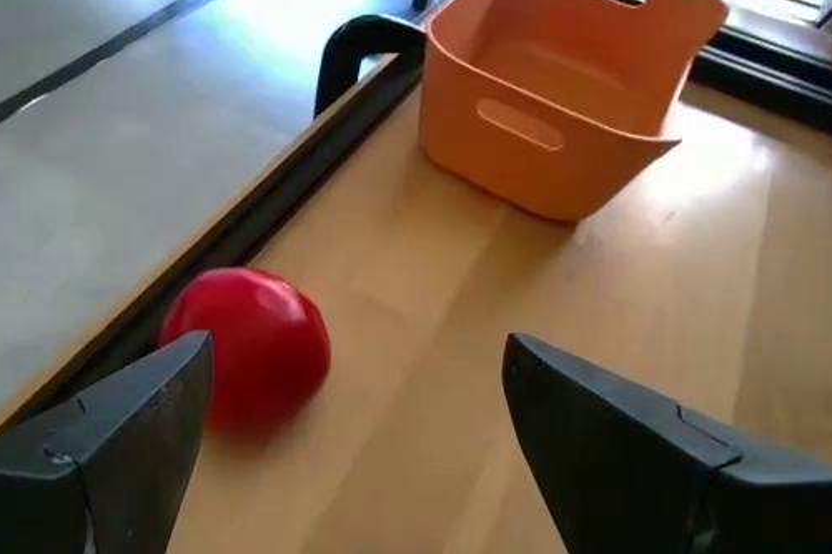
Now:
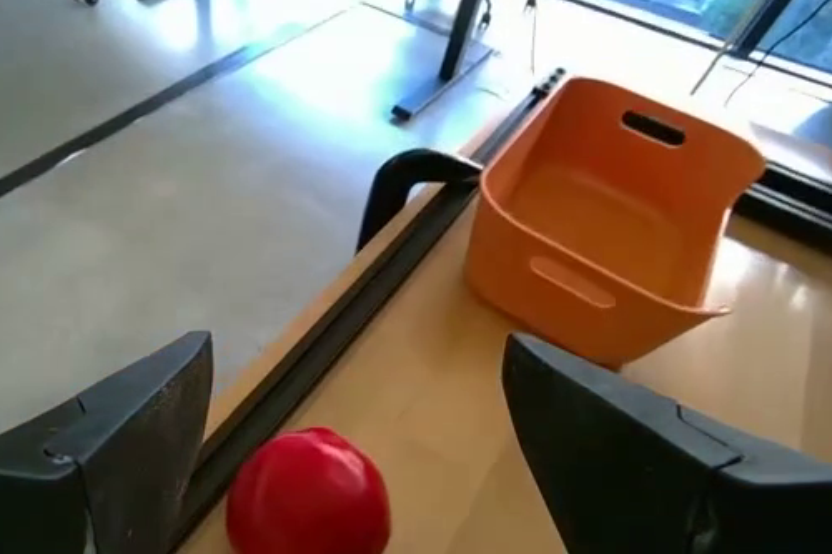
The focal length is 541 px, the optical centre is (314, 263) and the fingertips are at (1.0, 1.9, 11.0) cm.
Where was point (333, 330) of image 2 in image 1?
[280, 189]
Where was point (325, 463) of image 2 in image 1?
[257, 292]
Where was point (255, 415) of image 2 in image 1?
[194, 272]
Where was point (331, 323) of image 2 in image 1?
[279, 181]
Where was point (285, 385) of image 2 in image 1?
[229, 239]
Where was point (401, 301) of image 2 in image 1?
[353, 167]
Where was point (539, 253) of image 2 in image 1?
[486, 94]
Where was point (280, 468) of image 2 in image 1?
[210, 301]
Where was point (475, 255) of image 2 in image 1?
[424, 113]
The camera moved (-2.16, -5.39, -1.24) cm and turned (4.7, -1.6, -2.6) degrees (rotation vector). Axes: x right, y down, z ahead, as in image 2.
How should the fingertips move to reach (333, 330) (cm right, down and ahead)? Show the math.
Same point in image 1: (280, 189)
Lens distortion: small
Corrected for the turn = (280, 189) rotated by (-4.7, 1.6, 2.6) degrees = (298, 233)
Shift in y = 233 − 330 = -97 px
Pixels from centre = 233 − 263 = -30 px
Depth = (focal length × move down − pixels from centre × move ahead) / shift = (541 × (-5.39) − (-30) × (-1.24)) / (-97) = (-2915.99 − 37.2) / (-97) = -2953.19 / (-97) = 30.4 cm
Right of the camera = (x − centre x) × depth / focal length = (333 − 314) × 30.4 / 541 = 1.1 cm
Down from the camera = (y − centre y) × depth / focal length = (330 − 263) × 30.4 / 541 = 3.8 cm
From the fingertips = (right, down, depth) − fingertips = (1.1, 3.8, 30.4) − (1.0, 1.9, 11.0) = (0.1, 1.9, 19.4) cm
Between the fingers? no
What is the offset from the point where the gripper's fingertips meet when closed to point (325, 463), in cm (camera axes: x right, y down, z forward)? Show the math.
Same point in image 1: (257, 292)
Lens distortion: small
Corrected for the turn = (257, 292) rotated by (-4.7, 1.6, 2.6) degrees = (270, 334)
Shift in y = 334 − 463 = -129 px
Pixels from centre = 334 − 263 = 71 px
Depth = (focal length × move down − pixels from centre × move ahead) / shift = (541 × (-5.39) − 71 × (-1.24)) / (-129) = (-2915.99 − (-88.04)) / (-129) = -2827.95 / (-129) = 21.9 cm
Right of the camera = (x − centre x) × depth / focal length = (325 − 314) × 21.9 / 541 = 0.4 cm
Down from the camera = (y − centre y) × depth / focal length = (463 − 263) × 21.9 / 541 = 8.1 cm
From the fingertips = (right, down, depth) − fingertips = (0.4, 8.1, 21.9) − (1.0, 1.9, 11.0) = (-0.6, 6.2, 10.9) cm
Between the fingers? no
